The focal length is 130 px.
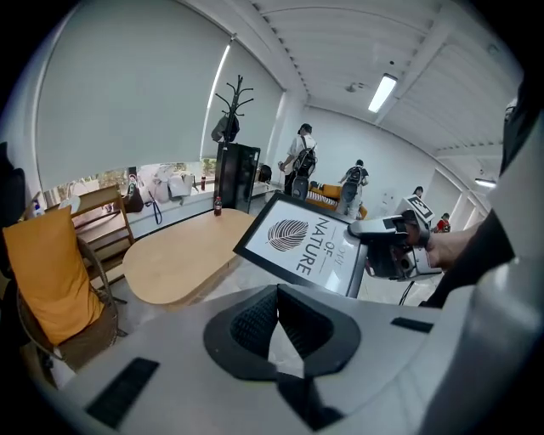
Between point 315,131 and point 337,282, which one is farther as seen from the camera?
point 315,131

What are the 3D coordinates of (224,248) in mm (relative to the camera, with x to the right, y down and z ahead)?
(-306, 178, 751)

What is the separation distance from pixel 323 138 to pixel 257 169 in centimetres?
216.9

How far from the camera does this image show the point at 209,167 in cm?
183.2

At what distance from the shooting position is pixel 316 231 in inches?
8.46

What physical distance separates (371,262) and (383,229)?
66 mm

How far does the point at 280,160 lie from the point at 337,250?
3278mm

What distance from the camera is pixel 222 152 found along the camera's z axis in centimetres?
130.3

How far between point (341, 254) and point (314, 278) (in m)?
0.058

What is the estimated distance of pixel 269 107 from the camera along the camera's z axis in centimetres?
209.9

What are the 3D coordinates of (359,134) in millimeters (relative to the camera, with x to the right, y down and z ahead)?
(2283, -2303, 2722)

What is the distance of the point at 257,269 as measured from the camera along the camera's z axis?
3.996 feet

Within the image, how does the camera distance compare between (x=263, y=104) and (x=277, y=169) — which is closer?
(x=263, y=104)

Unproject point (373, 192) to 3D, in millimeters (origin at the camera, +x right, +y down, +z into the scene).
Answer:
(2689, -742, 2948)

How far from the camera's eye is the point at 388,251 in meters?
0.169

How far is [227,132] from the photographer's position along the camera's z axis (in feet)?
3.698

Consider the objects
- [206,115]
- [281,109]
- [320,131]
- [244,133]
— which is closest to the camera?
[206,115]

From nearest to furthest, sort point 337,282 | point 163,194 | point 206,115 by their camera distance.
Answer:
point 337,282 < point 163,194 < point 206,115

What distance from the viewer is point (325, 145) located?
3.146 meters

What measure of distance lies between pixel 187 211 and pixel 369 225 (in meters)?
1.744

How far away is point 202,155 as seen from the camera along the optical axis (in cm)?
148.2

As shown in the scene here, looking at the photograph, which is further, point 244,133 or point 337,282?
point 244,133

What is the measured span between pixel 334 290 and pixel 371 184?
3.903 meters
